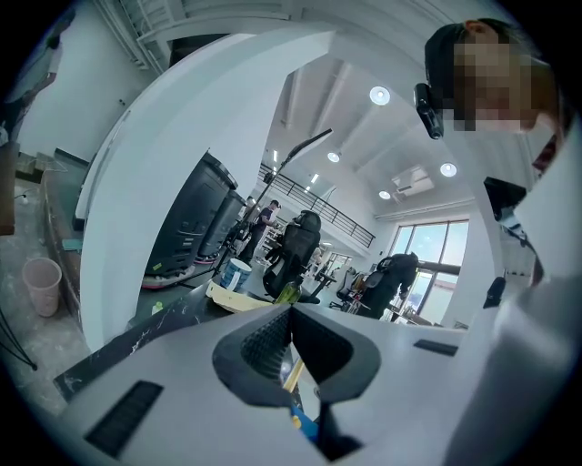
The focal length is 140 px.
If you measured from the camera, would the point at (256, 285) or the point at (357, 179) be closer?

The point at (256, 285)

Range to the point at (366, 212)? [feet]

21.5 feet

What's the camera's distance to the point at (317, 203)? [feet]

21.9 feet

does the camera sit more than 35 feet from the point at (330, 199)
(Y/N)

N

